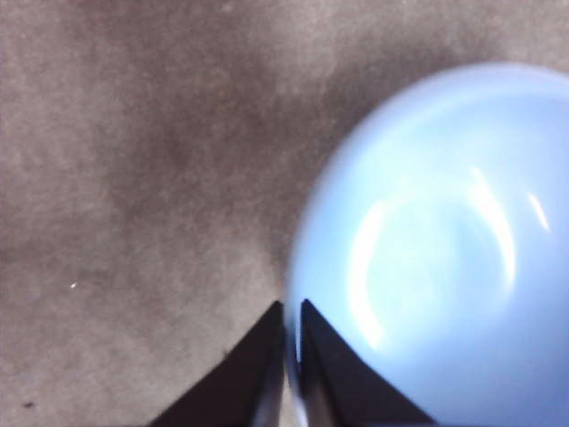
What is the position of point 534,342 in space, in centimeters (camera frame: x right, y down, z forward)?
(9.4, 4.9, 15.3)

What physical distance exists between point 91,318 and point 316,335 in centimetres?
10.1

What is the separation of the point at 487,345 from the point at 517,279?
0.028 meters

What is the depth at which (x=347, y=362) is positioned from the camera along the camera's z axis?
0.085 meters

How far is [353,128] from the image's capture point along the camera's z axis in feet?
0.556

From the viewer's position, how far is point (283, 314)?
0.113m

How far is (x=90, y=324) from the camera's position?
158mm

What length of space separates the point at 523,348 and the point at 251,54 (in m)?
0.154

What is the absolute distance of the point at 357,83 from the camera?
6.66 inches

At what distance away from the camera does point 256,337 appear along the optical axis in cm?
9.7

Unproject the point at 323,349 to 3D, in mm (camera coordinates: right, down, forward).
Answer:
(9, 30, 90)

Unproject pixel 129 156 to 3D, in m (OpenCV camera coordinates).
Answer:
(-0.059, -0.022, 0.158)

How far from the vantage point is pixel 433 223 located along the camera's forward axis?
0.517ft

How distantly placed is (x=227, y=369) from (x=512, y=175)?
0.410ft

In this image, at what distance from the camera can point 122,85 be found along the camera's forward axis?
0.516ft

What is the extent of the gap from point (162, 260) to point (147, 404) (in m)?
0.056

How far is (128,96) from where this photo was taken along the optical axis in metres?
0.158

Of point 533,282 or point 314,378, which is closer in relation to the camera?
point 314,378

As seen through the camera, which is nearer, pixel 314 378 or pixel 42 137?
pixel 314 378

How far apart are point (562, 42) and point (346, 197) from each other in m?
0.127

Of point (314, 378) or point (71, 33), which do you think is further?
point (71, 33)
